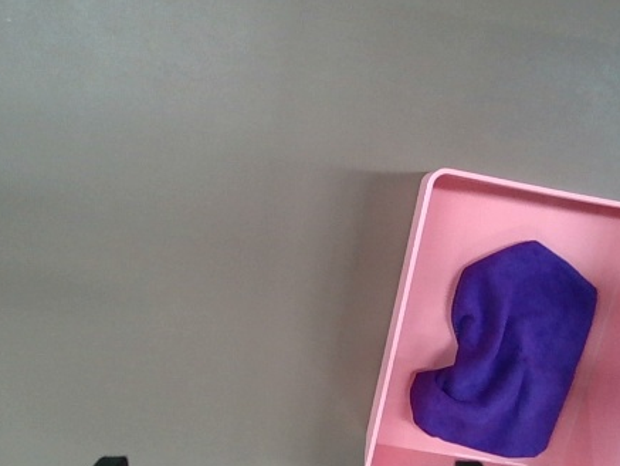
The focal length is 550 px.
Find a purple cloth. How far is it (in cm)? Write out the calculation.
Pixel: (524, 309)
Edge pixels: (467, 446), (545, 247)
Apparent size = √((545 - 467)² + (446 - 247)²) = 214 px
Physical size ≈ 22.5 cm
Depth = focal length × physical size / apparent size = 550 × 22.5 / 214 = 57.8 cm
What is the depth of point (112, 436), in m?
0.62
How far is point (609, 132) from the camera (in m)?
0.52
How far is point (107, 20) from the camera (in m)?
0.51
